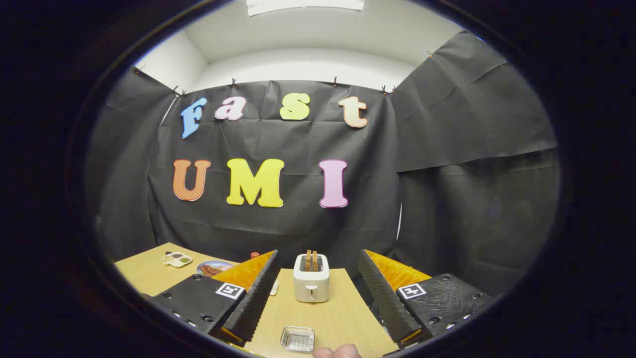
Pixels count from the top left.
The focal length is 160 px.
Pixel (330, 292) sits 0.504 metres from the camera.
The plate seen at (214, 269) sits 0.515 metres from the camera.
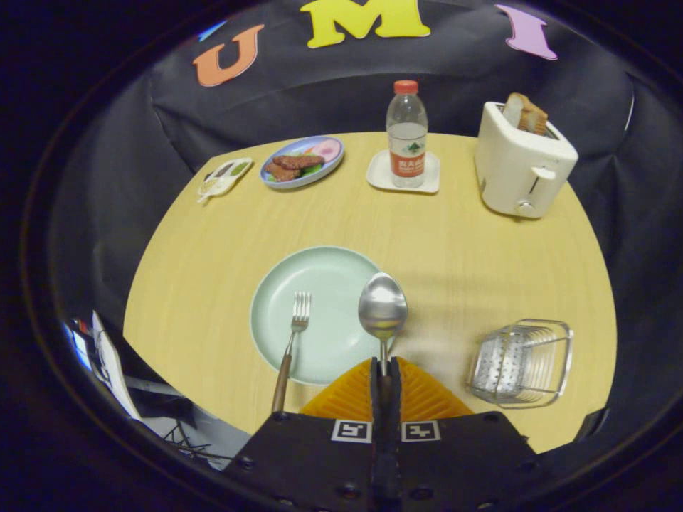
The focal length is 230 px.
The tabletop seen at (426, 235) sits 0.340 metres from the camera.
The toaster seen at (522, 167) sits 0.218 metres from the camera.
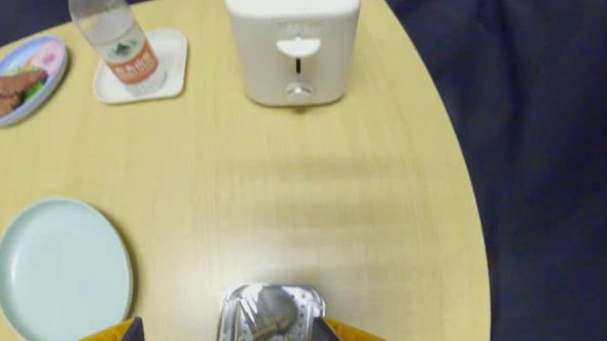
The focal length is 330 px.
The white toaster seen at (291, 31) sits 0.271 metres from the camera.
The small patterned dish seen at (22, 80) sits 0.376 metres from the camera.
